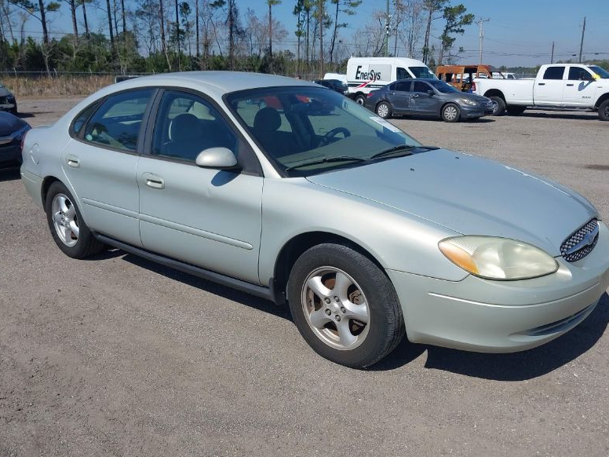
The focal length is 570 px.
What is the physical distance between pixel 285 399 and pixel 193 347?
844 mm

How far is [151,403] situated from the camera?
3071 millimetres

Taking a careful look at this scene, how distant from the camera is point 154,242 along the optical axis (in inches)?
166

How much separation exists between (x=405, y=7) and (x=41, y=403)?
2432 inches

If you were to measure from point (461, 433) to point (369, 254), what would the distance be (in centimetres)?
101

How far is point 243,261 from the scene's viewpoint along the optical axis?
3.64 m

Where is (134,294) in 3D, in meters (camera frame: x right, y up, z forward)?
(-1.32, -0.52, 4.47)

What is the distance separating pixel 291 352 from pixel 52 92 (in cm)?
3674

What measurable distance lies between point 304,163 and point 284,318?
1.13 meters

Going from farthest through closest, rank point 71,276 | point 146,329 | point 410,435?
point 71,276 > point 146,329 > point 410,435

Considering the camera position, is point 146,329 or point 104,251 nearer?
point 146,329

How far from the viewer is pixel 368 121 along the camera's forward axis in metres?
4.45

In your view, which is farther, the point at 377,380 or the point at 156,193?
the point at 156,193

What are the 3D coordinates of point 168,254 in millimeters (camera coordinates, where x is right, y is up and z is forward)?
(-989, -191, 4185)

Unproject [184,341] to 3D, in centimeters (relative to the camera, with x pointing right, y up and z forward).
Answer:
(-78, -74, 372)

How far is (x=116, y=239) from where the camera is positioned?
183 inches

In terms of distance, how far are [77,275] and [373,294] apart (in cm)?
295

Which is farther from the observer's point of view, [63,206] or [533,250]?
[63,206]

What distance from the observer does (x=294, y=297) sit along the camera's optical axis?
3.44 m

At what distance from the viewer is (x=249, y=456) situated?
265cm

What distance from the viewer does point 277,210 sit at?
3.39 m

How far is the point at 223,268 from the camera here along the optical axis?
12.5 ft

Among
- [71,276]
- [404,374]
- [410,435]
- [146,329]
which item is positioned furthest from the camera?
[71,276]
